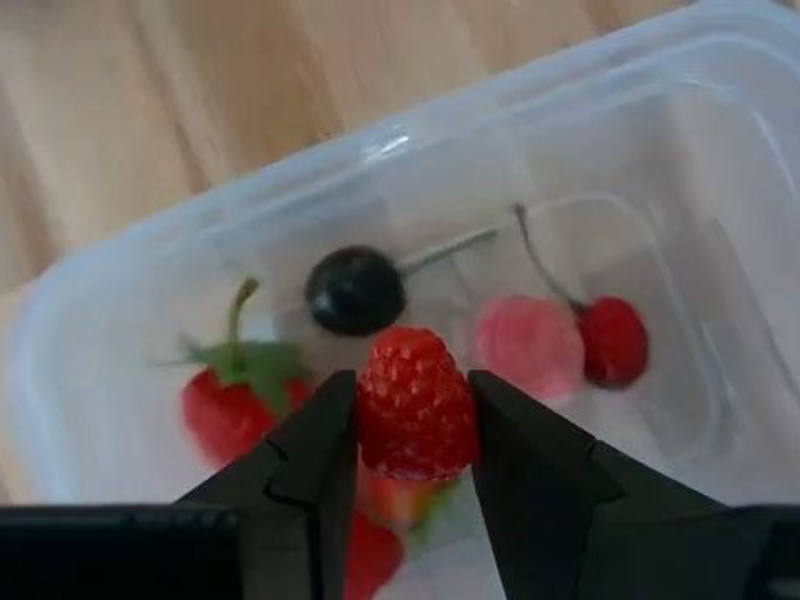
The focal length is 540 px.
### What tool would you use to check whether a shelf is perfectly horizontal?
A spirit level

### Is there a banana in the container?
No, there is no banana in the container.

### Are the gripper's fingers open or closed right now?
Closed around a red berry

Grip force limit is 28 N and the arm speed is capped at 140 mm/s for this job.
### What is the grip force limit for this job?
The grip force limit is 28 N.

### Depth check: which is nearer the camera, the strawberry at (222, 409) or the thing at (417, 400)?
The thing at (417, 400).

### How wide is the small red cherry at (614, 340), for grasping purposes?
Approximately 18 millimeters.

### Compute the real length of the small red cherry at (614, 340).
Approximately 25 millimeters.

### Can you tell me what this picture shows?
A black gripper holds a bumpy red berry above a clear plastic container with other fruit-like items in it, on a wooden surface.

